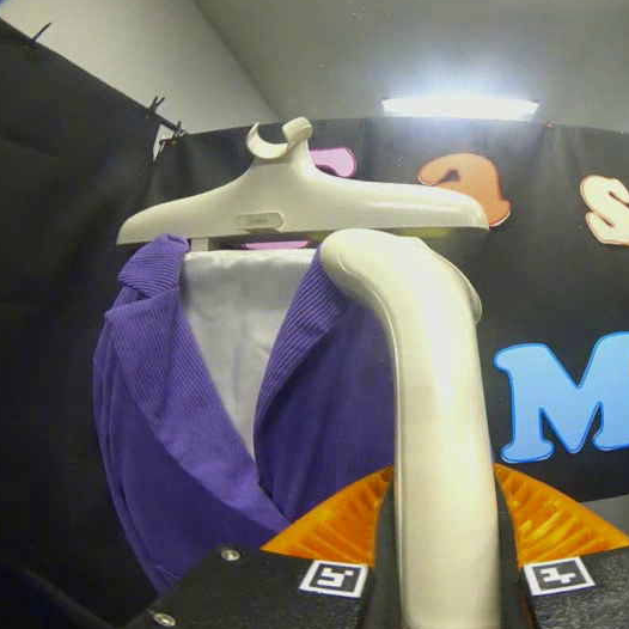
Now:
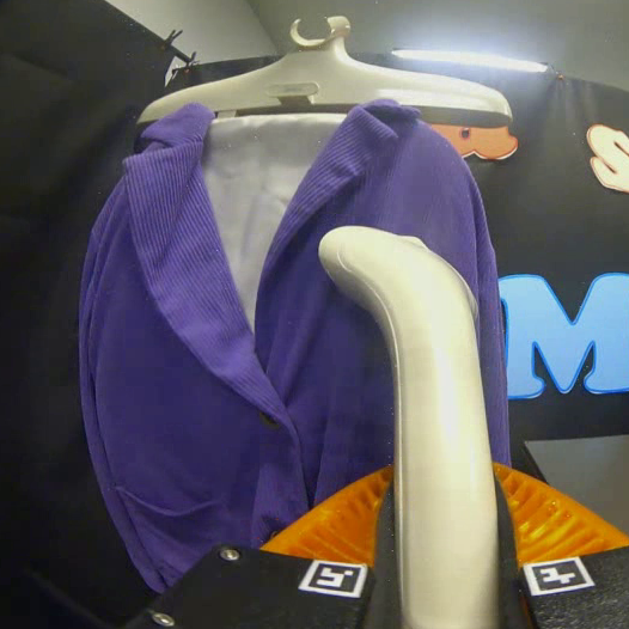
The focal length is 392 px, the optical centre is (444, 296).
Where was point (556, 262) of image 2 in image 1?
[558, 326]
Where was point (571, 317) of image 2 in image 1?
[576, 381]
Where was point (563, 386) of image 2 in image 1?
[572, 447]
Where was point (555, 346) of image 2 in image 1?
[561, 410]
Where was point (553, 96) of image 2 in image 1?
[543, 147]
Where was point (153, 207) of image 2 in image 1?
[143, 364]
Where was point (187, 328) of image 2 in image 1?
[196, 468]
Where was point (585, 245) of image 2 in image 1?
[586, 305]
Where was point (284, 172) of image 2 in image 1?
[261, 318]
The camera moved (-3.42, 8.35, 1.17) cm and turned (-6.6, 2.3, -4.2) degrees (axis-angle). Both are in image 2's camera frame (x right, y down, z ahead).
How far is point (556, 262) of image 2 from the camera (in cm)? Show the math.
Match in image 1: (558, 326)
Lens distortion: too large to triangulate
Depth ≈ 86.0 cm
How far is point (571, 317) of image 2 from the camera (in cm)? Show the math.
Match in image 1: (576, 381)
Lens distortion: too large to triangulate
Depth ≈ 84.5 cm
